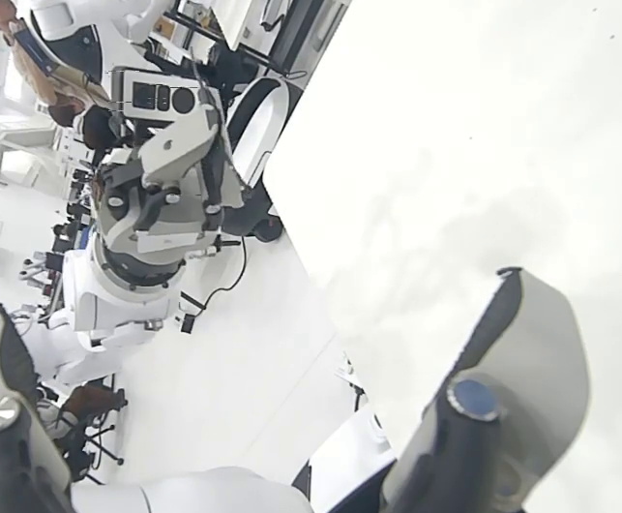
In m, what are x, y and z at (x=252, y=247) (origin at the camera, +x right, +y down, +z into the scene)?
(-0.314, -0.044, 2.401)

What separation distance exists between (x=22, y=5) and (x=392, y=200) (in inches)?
60.24

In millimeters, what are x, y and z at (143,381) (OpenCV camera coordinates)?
(-1485, 1132, 3711)

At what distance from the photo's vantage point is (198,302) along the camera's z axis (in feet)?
9.516

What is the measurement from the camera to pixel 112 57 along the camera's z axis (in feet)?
4.825

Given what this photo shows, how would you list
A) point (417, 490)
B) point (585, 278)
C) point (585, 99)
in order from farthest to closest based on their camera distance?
point (585, 99)
point (585, 278)
point (417, 490)

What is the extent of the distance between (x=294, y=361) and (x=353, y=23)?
56.62 inches

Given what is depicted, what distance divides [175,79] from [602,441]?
321 millimetres

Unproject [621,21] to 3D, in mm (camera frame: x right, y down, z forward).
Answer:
(171, -131, 286)

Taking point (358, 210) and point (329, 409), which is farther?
point (329, 409)

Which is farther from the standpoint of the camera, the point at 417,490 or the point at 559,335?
the point at 559,335

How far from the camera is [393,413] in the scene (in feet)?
1.085

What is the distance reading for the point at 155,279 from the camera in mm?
308

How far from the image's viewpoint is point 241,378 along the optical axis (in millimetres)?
2167

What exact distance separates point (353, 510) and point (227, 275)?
1.994m

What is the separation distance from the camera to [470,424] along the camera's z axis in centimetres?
8.0

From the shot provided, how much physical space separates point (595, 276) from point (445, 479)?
222 millimetres

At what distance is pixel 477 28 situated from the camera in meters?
0.382

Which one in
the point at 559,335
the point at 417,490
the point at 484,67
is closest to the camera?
the point at 417,490

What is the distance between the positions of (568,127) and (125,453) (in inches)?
165.92

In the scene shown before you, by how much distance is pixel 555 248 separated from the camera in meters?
0.276

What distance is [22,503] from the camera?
0.061 metres

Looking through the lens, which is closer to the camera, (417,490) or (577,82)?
(417,490)
